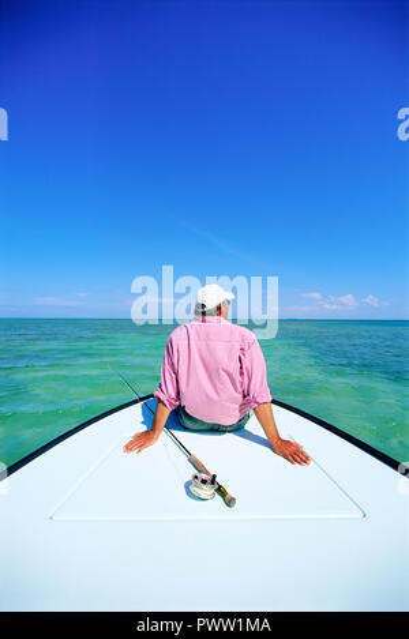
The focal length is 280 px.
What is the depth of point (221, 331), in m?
1.574
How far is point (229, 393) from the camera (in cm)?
164.3
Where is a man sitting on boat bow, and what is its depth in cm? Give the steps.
Position in the image: (214, 378)
Endpoints: (198, 292), (291, 462)
Size in the image = √((291 − 198)² + (462 − 292)²) = 194 px
Real size ≈ 110.4 cm
Distance from the camera = focal length × real size / size in the image = 280 × 110.4 / 194 = 159.3 cm
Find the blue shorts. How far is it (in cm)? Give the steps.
Position in the image: (206, 424)
Endpoints: (179, 420), (244, 425)
Size in the image = √((244 − 179)² + (425 − 420)²) = 65 px
Real size ≈ 42.8 cm
Distance from the camera = focal length × real size / size in the image = 280 × 42.8 / 65 = 184.4 cm
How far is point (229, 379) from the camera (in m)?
1.610
